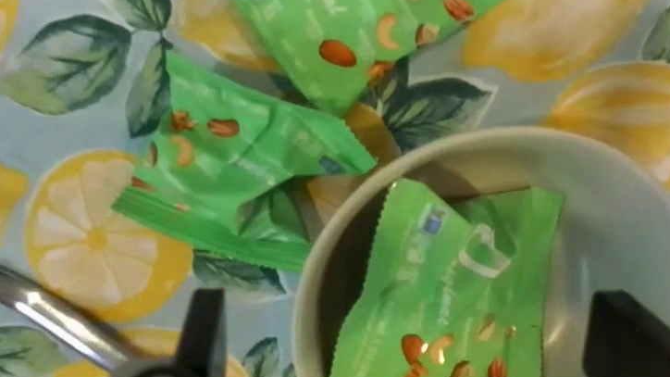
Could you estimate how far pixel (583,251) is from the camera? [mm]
Its depth is about 295 millimetres.

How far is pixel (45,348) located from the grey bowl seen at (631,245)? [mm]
They're about 254 millimetres apart.

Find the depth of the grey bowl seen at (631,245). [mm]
I'd estimate 267 millimetres.

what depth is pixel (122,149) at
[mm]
289 millimetres or so.

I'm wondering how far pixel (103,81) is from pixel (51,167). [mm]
I'd say 44 millimetres.

